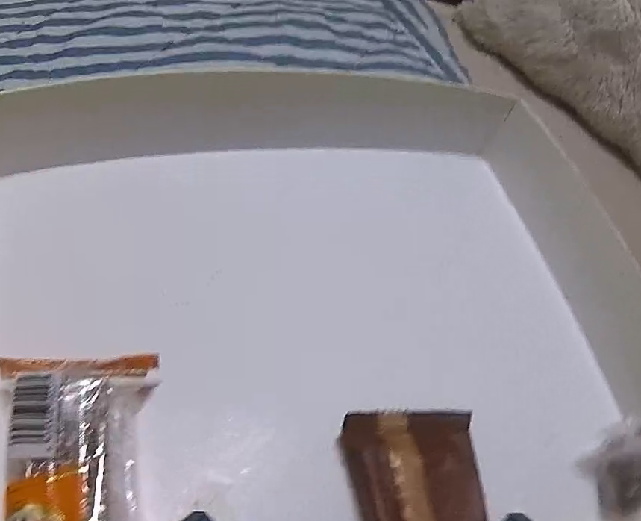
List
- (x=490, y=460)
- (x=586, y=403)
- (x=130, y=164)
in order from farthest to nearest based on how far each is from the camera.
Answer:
(x=130, y=164) > (x=586, y=403) > (x=490, y=460)

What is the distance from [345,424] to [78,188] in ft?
0.575

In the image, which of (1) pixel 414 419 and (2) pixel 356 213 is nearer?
(1) pixel 414 419

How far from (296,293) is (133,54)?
8.22 inches

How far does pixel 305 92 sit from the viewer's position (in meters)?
0.292

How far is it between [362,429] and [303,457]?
0.025 m

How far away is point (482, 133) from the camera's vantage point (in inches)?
13.50

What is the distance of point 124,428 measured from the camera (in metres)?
0.184

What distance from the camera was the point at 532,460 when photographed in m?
0.222

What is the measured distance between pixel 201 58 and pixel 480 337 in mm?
246

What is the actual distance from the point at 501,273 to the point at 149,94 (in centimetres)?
20.6

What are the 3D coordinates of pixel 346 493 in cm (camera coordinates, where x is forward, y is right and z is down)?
(19.4, 0.9, 8.6)

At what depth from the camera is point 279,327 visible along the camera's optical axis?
0.772 feet

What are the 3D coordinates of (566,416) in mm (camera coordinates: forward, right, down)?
(243, 119, 72)

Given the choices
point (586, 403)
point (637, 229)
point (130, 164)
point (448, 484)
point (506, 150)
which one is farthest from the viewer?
point (637, 229)

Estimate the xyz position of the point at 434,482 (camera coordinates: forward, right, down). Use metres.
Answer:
(0.194, 0.043, 0.082)

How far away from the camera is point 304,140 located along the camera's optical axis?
312 mm

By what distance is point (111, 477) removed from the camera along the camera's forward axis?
0.156 m

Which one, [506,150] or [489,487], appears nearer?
[489,487]

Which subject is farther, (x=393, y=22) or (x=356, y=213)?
(x=393, y=22)

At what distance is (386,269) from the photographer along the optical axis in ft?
0.891

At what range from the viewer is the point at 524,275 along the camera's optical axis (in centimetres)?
29.7

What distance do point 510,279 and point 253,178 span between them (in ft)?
0.483
